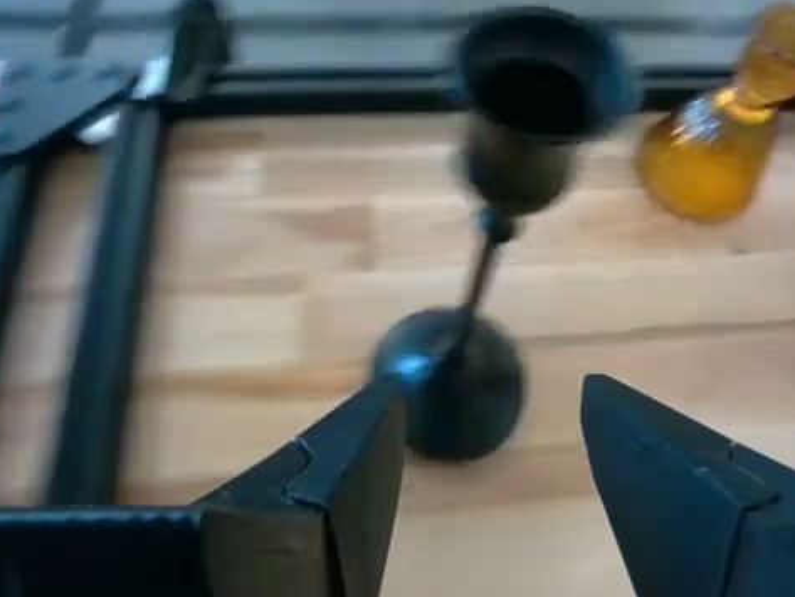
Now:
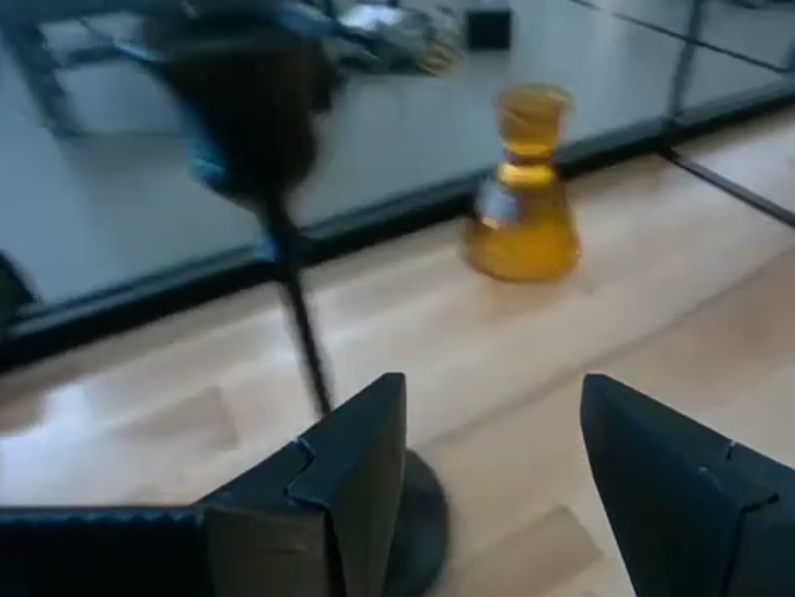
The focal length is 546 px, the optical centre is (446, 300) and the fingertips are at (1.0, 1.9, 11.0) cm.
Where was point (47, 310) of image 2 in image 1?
[244, 75]
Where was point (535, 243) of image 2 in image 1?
[712, 181]
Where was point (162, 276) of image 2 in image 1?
[345, 76]
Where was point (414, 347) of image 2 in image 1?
[542, 239]
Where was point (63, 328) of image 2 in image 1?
[254, 99]
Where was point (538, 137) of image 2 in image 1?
[781, 80]
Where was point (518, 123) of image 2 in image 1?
[769, 61]
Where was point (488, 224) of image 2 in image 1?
[674, 139]
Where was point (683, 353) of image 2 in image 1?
[794, 356]
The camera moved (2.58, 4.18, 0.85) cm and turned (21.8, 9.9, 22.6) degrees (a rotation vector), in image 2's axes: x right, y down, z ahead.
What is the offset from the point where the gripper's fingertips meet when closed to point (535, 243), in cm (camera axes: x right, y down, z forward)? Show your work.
Match in image 1: (712, 181)
Lens distortion: small
Corrected for the turn = (712, 181) rotated by (-21.8, -9.9, -22.6) degrees = (577, 320)
Parallax in y = 320 - 243 = 77 px
Pixels from centre = 320 - 300 = 20 px
Depth = (focal length × move down - pixels from centre × move ahead) / parallax = (546 × 4.18 - 20 × 0.85) / 77 = (2282.28 - 17) / 77 = 2265.28 / 77 = 29.4 cm
Right of the camera = (x - centre x) × depth / focal length = (535 - 446) × 29.4 / 546 = 4.8 cm
Down from the camera = (y - centre y) × depth / focal length = (243 - 300) × 29.4 / 546 = -3.1 cm
Offset = (right, down, depth) - fingertips = (4.8, -3.1, 29.4) - (1.0, 1.9, 11.0) = (3.8, -5.0, 18.4) cm
Between the fingers? no
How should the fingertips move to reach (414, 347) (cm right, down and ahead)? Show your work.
Match in image 1: (542, 239)
Lens distortion: small
Corrected for the turn = (542, 239) rotated by (-21.8, -9.9, -22.6) degrees = (459, 431)
Parallax in y = 431 - 347 = 84 px
Pixels from centre = 431 - 300 = 131 px
Depth = (focal length × move down - pixels from centre × move ahead) / parallax = (546 × 4.18 - 131 × 0.85) / 84 = (2282.28 - 111.35) / 84 = 2170.93 / 84 = 25.8 cm
Right of the camera = (x - centre x) × depth / focal length = (414 - 446) × 25.8 / 546 = -1.5 cm
Down from the camera = (y - centre y) × depth / focal length = (347 - 300) × 25.8 / 546 = 2.2 cm
Offset = (right, down, depth) - fingertips = (-1.5, 2.2, 25.8) - (1.0, 1.9, 11.0) = (-2.5, 0.3, 14.8) cm
Between the fingers? no
